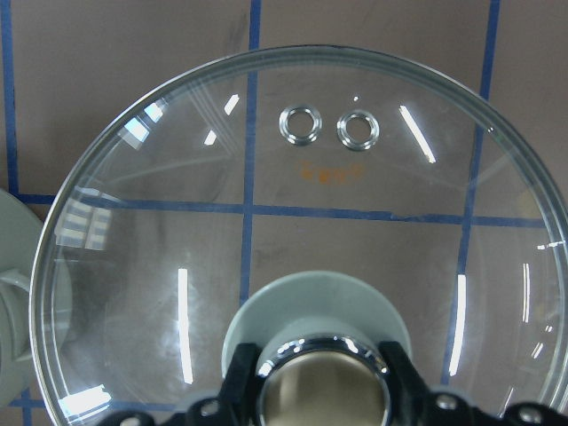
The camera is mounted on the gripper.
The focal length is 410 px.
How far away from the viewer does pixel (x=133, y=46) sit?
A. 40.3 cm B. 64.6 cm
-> A
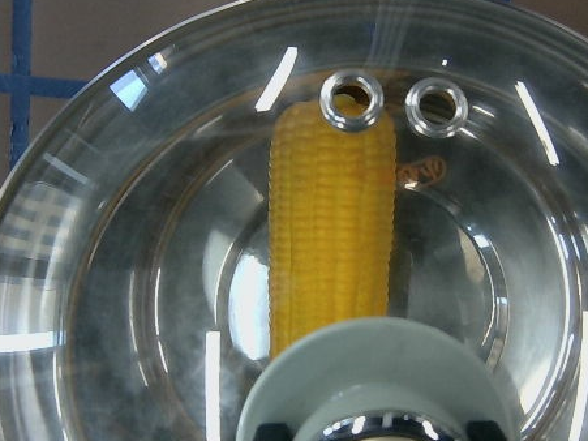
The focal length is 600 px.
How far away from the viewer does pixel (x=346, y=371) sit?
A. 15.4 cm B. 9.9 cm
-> A
